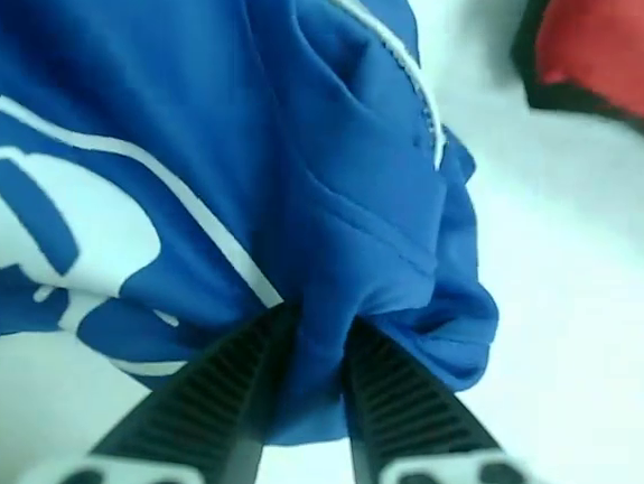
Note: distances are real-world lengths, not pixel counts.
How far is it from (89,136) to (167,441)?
0.273 ft

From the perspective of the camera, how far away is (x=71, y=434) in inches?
6.75

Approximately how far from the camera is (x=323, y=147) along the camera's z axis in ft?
0.399

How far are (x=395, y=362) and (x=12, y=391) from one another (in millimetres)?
134

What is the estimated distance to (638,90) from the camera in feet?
0.368

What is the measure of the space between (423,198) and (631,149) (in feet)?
0.252

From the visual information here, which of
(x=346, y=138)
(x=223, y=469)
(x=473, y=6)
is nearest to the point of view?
(x=223, y=469)

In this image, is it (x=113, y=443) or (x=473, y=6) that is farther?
(x=473, y=6)

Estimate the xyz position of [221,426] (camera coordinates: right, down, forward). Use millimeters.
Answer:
(-18, 33, 89)

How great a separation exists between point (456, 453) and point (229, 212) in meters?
0.081

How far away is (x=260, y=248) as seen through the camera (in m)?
0.135

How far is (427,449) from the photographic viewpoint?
0.272 feet

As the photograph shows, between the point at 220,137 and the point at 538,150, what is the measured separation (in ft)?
0.312

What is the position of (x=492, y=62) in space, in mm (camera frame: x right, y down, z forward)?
(50, -53, 148)

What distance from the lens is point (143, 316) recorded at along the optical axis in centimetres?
13.7

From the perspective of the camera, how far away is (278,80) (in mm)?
127

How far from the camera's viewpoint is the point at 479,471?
0.075m

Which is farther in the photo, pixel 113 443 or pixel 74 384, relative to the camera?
pixel 74 384

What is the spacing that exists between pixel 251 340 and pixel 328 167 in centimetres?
4.4

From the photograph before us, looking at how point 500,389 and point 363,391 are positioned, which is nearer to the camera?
point 363,391

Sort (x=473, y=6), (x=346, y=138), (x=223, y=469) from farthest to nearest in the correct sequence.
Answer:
(x=473, y=6) → (x=346, y=138) → (x=223, y=469)

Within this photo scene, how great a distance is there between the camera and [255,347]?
0.369 ft

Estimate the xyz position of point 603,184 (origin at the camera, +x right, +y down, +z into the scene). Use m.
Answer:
(0.087, -0.018, 0.156)
